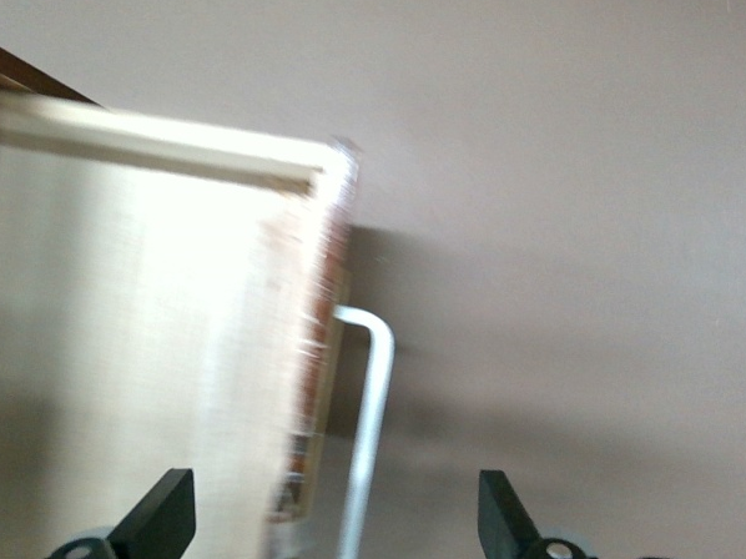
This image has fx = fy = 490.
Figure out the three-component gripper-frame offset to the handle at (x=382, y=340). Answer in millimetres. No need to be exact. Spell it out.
nineteen millimetres to the right / twenty-five millimetres up / one hundred thirty-seven millimetres forward
